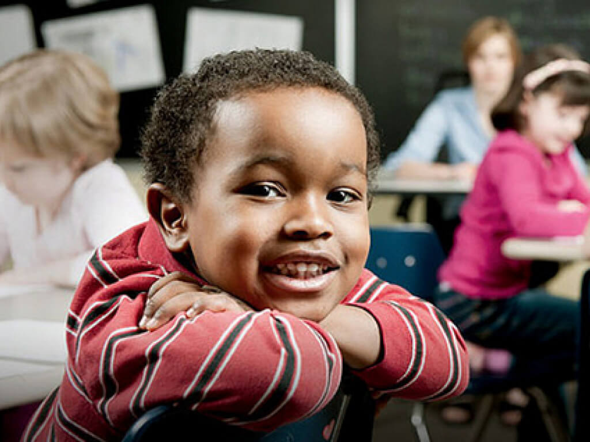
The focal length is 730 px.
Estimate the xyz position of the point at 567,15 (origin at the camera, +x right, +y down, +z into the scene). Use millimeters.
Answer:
(1493, -1128, 4020)

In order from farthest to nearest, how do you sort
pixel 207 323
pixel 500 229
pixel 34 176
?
pixel 500 229 → pixel 34 176 → pixel 207 323

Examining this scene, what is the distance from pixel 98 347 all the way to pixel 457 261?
1667 mm

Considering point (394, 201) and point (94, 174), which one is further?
point (394, 201)

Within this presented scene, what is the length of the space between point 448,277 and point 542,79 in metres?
0.66

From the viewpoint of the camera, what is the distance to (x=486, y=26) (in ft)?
12.5

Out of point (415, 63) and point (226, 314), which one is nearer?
point (226, 314)

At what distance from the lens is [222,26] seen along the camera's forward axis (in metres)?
4.21

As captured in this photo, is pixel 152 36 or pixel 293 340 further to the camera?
pixel 152 36

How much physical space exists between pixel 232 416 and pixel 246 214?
0.57 ft

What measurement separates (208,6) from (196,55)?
0.29 m

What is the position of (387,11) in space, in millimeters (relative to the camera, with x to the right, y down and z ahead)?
(524, -1191, 4164)

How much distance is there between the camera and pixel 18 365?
101 cm

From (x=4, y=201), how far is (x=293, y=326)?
1211 millimetres

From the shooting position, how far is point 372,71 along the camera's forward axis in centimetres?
419

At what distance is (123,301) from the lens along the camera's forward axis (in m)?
0.65

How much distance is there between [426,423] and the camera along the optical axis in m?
2.75

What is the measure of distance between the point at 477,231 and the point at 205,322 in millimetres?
1765

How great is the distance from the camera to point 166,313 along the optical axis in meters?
0.62

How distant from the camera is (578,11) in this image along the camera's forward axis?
4004 mm

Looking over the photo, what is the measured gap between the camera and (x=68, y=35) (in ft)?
13.8

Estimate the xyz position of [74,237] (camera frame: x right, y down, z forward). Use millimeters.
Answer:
(-465, 35, 1545)

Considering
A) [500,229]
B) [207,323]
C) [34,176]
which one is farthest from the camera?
[500,229]
